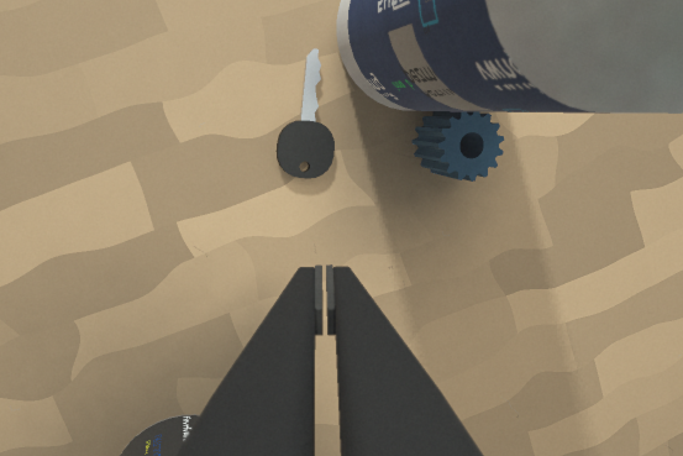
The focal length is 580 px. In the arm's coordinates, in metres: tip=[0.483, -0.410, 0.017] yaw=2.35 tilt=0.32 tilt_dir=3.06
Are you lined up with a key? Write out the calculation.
Key: pixel (306, 131)
Going straight down, the gripper lands at: (279, 226)
Error right in the picture ~ 0.010 m
Error up in the picture ~ 0.035 m
Picture right, in the arm's axes = (cos(yaw), sin(yaw)) = (cos(2.35), sin(2.35)) = (-0.703, 0.711)
Picture up, in the arm's axes = (-sin(yaw), cos(yaw)) = (-0.711, -0.703)
Move = error right * picture right + error up * picture up = 0.010 * (-0.703, 0.711) + 0.035 * (-0.711, -0.703) = (-0.032, -0.017) m
New position = tip + move = (0.483, -0.410) + (-0.032, -0.017) = (0.451, -0.427) m
Length of the move = sqrt((-0.032)**2 + (-0.017)**2) = 0.036 m
Lined up (within 0.02 m)? 0.036 >= 0.02, so no
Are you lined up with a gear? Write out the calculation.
Gear: pixel (446, 140)
Going straight down, the gripper lands at: (279, 226)
Error right in the picture ~ 0.056 m
Error up in the picture ~ 0.031 m
Picture right, in the arm's axes = (cos(yaw), sin(yaw)) = (cos(2.35), sin(2.35)) = (-0.703, 0.711)
Picture up, in the arm's axes = (-sin(yaw), cos(yaw)) = (-0.711, -0.703)
Move = error right * picture right + error up * picture up = 0.056 * (-0.703, 0.711) + 0.031 * (-0.711, -0.703) = (-0.061, 0.018) m
New position = tip + move = (0.483, -0.410) + (-0.061, 0.018) = (0.422, -0.392) m
Length of the move = sqrt((-0.061)**2 + 0.018**2) = 0.064 m
Lined up (within 0.02 m)? 0.064 >= 0.02, so no
